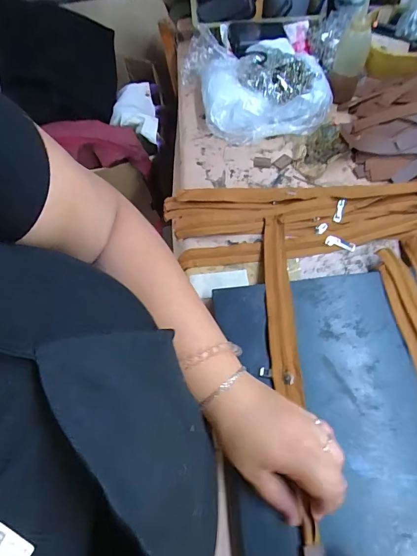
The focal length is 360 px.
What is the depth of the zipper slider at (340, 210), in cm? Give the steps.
Edges: (343, 198), (335, 222)
Actual span ≈ 3.6 cm
Apparent span = √((343 - 335)² + (222 - 198)²) = 25 px
Distance from the camera = focal length · actual span / apparent span = 360 · 3.6 / 25 = 51.8 cm
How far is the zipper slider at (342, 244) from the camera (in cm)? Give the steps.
Edges: (325, 239), (356, 247)
Actual span ≈ 4.4 cm
Apparent span = √((356 - 325)² + (247 - 239)²) = 32 px
Distance from the camera = focal length · actual span / apparent span = 360 · 4.4 / 32 = 49.5 cm
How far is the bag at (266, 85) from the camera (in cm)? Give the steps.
Edges: (183, 82), (328, 82)
Actual span ≈ 24.3 cm
Apparent span = 328 - 183 = 145 px
Distance from the camera = focal length · actual span / apparent span = 360 · 24.3 / 145 = 60.3 cm
